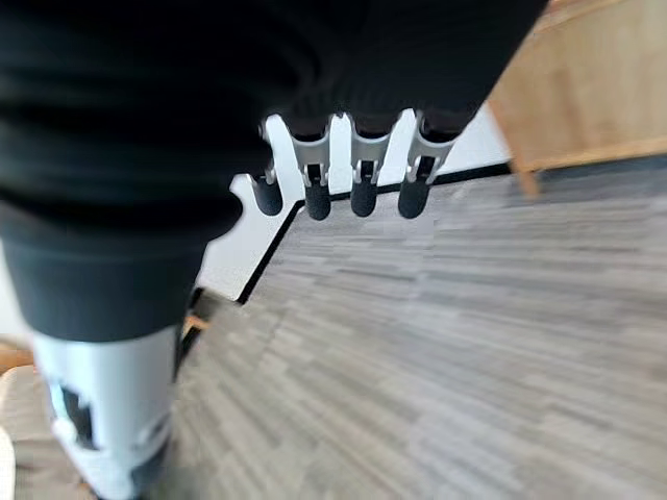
[INFO] camera depth of point (314, 429) (cm): 88
[INFO] point-to-point distance point (445, 47)–point (423, 333) (cm): 83
[INFO] depth at point (445, 47) (cm): 6
[INFO] Distance (point (549, 333), point (314, 429)) (cm): 60
